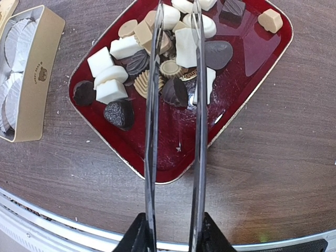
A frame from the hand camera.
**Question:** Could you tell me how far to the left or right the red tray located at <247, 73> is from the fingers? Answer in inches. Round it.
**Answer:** Best guess: 3 inches right.

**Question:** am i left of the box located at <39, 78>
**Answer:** No.

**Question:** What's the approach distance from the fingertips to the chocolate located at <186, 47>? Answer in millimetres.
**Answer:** 113 millimetres forward.

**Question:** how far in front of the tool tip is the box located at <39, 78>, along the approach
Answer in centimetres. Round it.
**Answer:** Around 13 centimetres forward.

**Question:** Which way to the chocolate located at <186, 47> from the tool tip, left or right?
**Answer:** Going by the photo, right.

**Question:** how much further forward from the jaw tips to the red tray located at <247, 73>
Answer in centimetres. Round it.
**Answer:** Approximately 12 centimetres.

